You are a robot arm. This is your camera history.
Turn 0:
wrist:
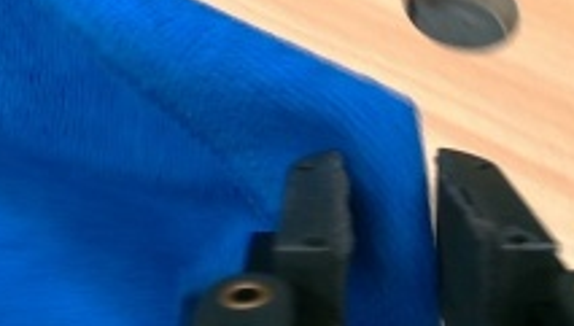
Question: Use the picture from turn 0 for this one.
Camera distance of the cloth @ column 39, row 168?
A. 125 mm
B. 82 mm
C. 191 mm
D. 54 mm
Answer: C. 191 mm

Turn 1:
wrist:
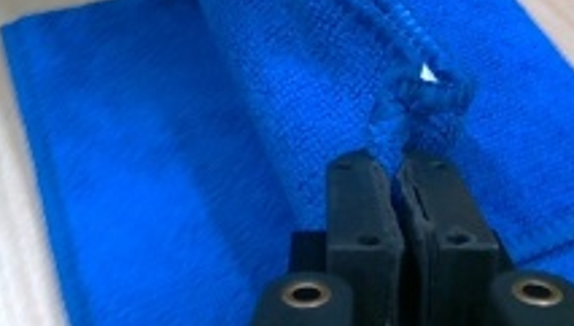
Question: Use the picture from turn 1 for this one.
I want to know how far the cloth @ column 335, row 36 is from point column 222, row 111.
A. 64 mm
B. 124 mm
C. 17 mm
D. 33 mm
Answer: A. 64 mm

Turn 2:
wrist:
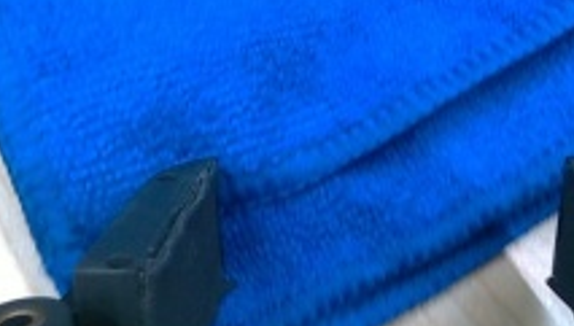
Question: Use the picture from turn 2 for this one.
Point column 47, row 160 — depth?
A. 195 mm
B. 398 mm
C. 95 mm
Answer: C. 95 mm

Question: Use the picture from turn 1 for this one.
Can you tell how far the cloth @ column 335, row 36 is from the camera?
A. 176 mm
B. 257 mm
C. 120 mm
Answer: C. 120 mm

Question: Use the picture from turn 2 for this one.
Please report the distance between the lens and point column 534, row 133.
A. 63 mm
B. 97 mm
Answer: B. 97 mm

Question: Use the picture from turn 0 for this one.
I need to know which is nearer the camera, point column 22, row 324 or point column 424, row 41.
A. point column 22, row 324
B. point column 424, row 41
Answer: A. point column 22, row 324

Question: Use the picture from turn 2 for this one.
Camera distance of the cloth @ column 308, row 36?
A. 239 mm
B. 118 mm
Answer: B. 118 mm

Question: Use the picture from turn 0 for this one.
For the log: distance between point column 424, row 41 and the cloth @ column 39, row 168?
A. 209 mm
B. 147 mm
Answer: B. 147 mm

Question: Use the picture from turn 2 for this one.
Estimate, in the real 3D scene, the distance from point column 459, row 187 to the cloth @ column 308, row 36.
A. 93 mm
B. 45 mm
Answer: B. 45 mm

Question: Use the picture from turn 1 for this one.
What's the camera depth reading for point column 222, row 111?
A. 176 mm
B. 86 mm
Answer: A. 176 mm

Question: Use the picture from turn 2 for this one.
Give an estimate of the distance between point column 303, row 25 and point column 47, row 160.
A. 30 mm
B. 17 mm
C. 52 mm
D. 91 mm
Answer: C. 52 mm

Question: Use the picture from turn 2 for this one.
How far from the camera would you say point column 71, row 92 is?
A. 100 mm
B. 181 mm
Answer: A. 100 mm

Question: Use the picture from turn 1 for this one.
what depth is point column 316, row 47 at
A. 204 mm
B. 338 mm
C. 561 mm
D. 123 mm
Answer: D. 123 mm

